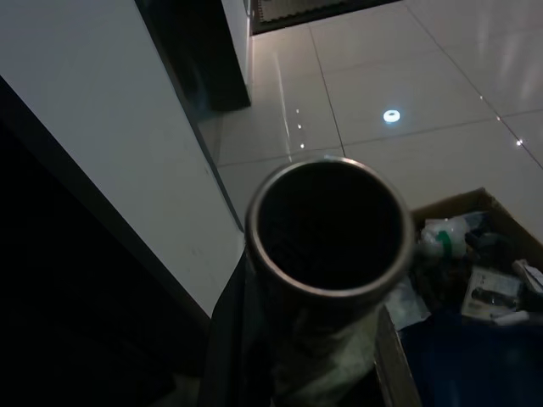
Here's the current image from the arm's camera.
Input: What's farther from the viewpoint: point (193, 160) or point (148, 236)?
Output: point (193, 160)
Input: What's farther from the viewpoint: point (316, 348) or point (425, 326)?
Output: point (425, 326)
Input: What's farther from the viewpoint: the box near (475, 254) or point (104, 193)?
Output: the box near (475, 254)
